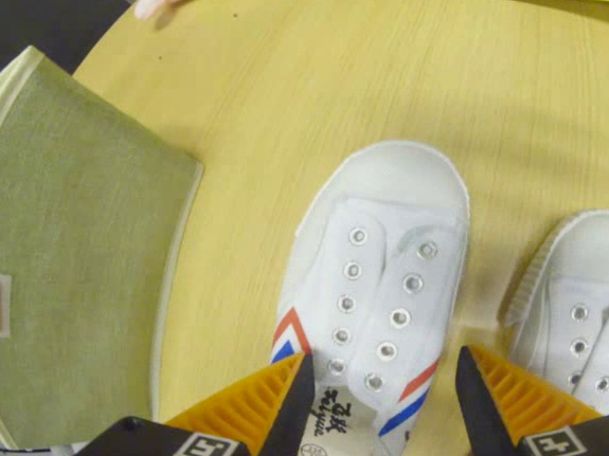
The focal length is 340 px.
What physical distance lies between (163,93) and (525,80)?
1.143ft

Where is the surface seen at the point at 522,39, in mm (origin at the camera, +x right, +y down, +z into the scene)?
(166, -178, 191)

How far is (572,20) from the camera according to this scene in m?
0.175

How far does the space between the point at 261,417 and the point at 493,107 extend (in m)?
0.238

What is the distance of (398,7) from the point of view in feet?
0.788

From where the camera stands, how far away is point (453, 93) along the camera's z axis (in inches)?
8.01

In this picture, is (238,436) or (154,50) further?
(154,50)

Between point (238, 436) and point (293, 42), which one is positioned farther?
point (293, 42)

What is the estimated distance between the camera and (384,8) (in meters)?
0.245

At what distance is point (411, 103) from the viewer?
8.42 inches

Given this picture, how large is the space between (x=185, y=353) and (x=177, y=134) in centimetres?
21.9

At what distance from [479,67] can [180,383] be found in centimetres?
37.2

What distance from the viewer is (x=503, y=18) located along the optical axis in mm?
201

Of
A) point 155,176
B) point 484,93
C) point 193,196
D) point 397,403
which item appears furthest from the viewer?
point 193,196

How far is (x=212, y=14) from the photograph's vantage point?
344mm

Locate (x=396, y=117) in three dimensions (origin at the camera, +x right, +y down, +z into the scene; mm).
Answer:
(60, -87, 216)

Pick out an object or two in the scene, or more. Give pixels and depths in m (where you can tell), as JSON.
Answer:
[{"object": "green fabric storage box", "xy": [58, 258]}, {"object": "round wooden table", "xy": [557, 121], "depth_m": 0.171}]

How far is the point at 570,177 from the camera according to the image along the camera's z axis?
162 mm
